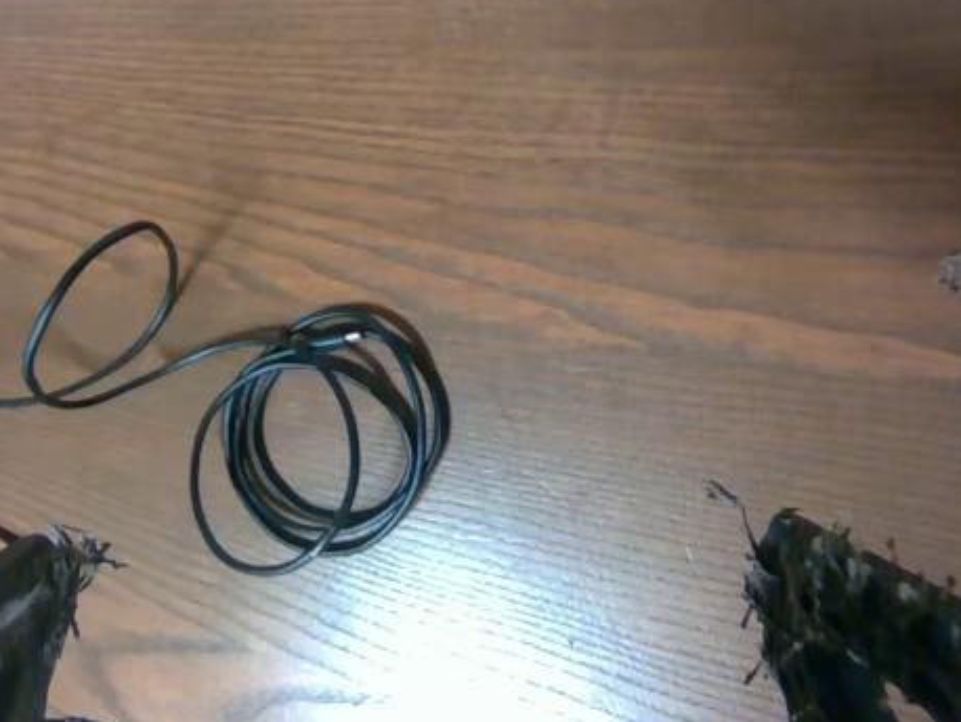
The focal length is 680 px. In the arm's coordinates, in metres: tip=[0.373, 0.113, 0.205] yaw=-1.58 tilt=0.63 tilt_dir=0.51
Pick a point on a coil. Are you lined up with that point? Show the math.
Coil: at (317, 443)
Going straight down, the gripper lands at: (568, 478)
Gap right in the image ~ -0.120 m
Gap up in the image ~ 0.013 m
Image right, in the arm's axes = (cos(yaw), sin(yaw)) = (cos(-1.58), sin(-1.58)) = (-0.009, -1.000)
Image up, in the arm's axes = (-sin(yaw), cos(yaw)) = (1.000, -0.009)
Move = gap right * image right + gap up * image up = -0.120 * (-0.009, -1.000) + 0.013 * (1.000, -0.009) = (0.014, 0.120) m
Goal = tip + move = (0.373, 0.113) + (0.014, 0.120) = (0.387, 0.233) m
Distance to move = sqrt(0.014**2 + 0.120**2) = 0.121 m
Lined up (within 0.02 m)? 0.121 >= 0.02, so no
